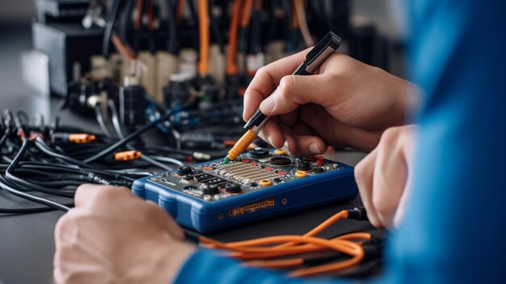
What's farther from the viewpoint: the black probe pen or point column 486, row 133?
I'd go with the black probe pen.

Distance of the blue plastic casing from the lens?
Close to 89.4 centimetres.

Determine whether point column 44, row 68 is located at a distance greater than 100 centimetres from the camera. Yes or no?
Yes

